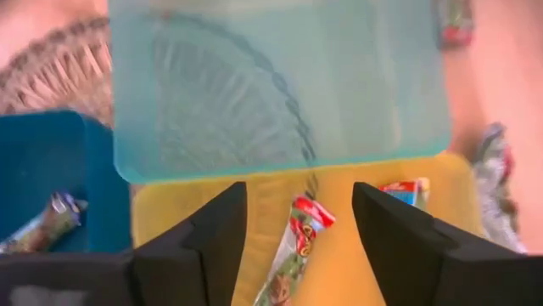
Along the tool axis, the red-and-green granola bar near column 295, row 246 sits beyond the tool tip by 0.100 meters.
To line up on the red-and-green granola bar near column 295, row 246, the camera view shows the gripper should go down.
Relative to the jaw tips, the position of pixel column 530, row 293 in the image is lower.
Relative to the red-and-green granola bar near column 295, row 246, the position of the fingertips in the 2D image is higher.
